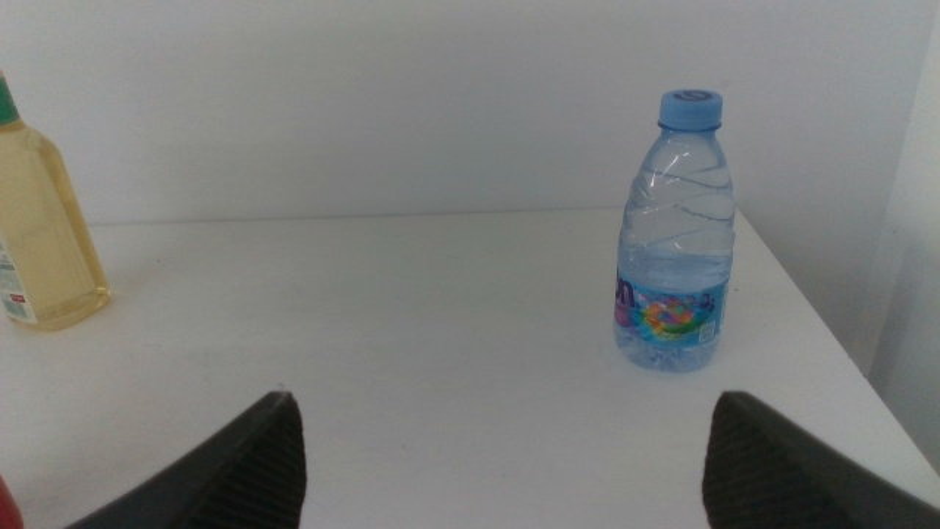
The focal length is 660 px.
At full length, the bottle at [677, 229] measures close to 16.4 centimetres.
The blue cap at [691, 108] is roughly 3.0 centimetres across.
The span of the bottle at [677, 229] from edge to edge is 6.1 centimetres.
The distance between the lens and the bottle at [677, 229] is 36.3 centimetres.
